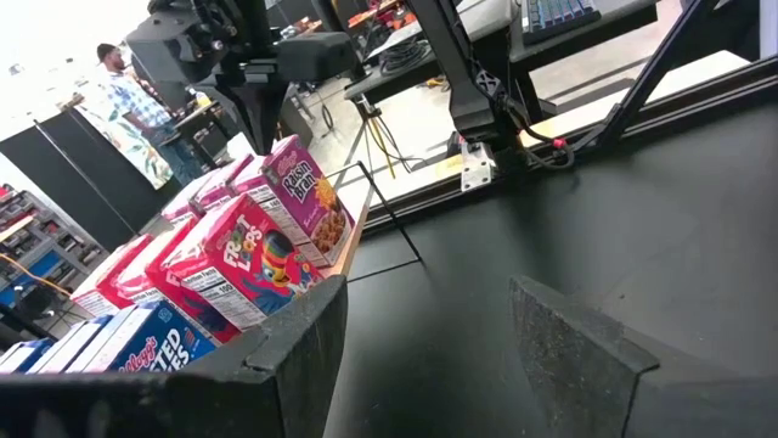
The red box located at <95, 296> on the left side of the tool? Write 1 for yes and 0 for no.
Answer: 1
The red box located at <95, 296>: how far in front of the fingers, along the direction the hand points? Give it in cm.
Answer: 18.8 cm
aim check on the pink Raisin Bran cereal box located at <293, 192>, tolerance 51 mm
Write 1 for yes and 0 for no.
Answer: 0
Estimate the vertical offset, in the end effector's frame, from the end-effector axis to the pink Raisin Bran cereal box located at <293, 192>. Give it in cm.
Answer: down: 4.6 cm
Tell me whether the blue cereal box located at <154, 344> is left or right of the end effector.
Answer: left
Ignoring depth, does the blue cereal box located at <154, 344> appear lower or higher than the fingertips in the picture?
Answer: lower
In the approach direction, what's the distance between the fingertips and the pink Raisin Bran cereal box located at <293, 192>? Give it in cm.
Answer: 26.7 cm
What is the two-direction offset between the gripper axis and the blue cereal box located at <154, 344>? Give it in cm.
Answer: left: 14.3 cm, down: 8.3 cm
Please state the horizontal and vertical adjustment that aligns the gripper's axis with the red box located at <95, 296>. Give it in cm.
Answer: left: 26.0 cm, down: 11.4 cm
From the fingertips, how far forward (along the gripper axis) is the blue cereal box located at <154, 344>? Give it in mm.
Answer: 85 mm
